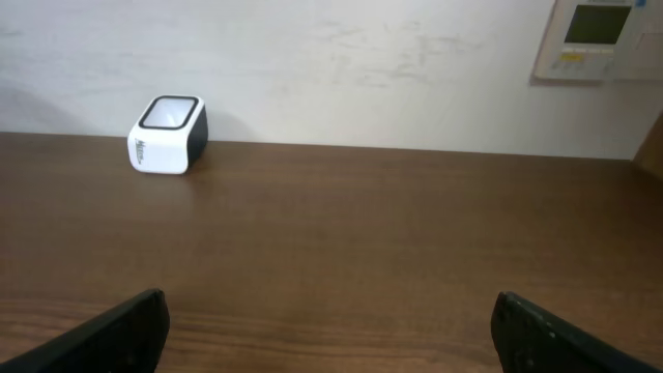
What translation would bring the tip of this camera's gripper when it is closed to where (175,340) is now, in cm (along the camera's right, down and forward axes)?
(-12.3, 9.1, 17.5)

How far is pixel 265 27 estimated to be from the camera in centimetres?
54.2

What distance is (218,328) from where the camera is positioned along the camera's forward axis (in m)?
0.281

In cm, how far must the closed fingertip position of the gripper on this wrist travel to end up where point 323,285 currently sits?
24.2

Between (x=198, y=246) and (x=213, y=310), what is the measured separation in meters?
0.096

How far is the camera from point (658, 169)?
599mm

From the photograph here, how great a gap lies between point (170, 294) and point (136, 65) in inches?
17.42

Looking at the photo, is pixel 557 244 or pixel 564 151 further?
pixel 564 151

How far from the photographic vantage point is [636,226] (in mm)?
441

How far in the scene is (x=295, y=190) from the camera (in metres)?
0.483

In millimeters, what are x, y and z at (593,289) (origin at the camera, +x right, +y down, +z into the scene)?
(269, 106, 339)

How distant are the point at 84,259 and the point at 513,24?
0.673 metres

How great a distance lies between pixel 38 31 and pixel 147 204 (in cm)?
38.5

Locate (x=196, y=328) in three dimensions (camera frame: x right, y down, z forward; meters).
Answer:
(-0.111, 0.120, 0.280)

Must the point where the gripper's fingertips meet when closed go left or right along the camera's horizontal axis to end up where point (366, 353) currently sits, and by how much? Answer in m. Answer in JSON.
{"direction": "right", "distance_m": 0.030}

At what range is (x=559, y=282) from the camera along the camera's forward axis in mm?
345

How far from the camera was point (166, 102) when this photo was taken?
0.548 meters

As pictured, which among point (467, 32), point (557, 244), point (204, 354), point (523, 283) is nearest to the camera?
point (204, 354)

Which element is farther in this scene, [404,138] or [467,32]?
[404,138]

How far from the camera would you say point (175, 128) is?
497mm

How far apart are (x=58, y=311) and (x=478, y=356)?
1.167ft

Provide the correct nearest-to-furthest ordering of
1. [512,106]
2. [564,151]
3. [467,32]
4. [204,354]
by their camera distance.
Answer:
1. [204,354]
2. [467,32]
3. [512,106]
4. [564,151]

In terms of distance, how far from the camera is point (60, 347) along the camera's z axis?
0.202ft

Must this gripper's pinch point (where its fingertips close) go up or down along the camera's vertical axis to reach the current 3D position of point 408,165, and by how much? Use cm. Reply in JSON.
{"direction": "up", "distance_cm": 6.9}

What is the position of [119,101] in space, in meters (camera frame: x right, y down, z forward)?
(-0.377, -0.152, 0.602)

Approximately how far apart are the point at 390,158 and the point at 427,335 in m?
0.356

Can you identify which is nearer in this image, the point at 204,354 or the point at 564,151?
the point at 204,354
